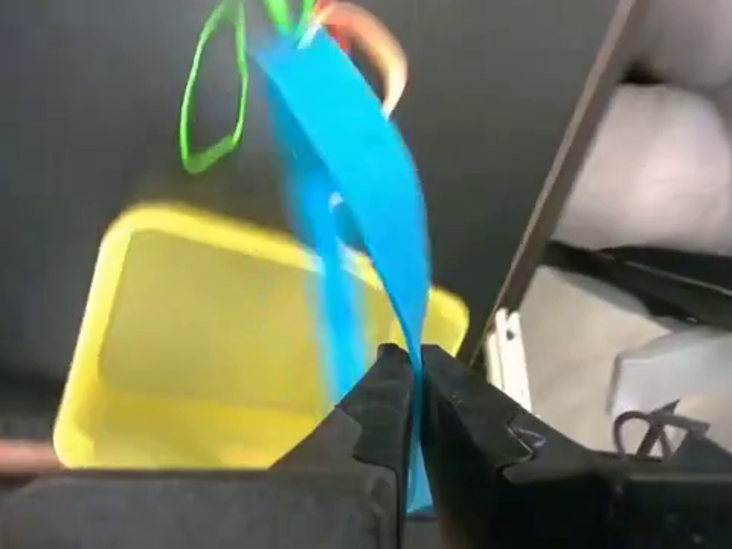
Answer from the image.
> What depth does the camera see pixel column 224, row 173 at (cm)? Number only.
26.5
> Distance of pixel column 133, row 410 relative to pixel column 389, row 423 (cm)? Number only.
25.5
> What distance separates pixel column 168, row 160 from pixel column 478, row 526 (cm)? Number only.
24.2
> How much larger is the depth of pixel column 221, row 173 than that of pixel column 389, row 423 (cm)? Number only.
19.6
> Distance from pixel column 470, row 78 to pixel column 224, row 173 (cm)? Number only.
15.3
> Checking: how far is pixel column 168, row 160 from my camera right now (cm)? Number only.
25.4
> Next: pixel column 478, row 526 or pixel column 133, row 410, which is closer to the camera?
pixel column 478, row 526
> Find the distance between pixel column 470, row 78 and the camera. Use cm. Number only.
29.3
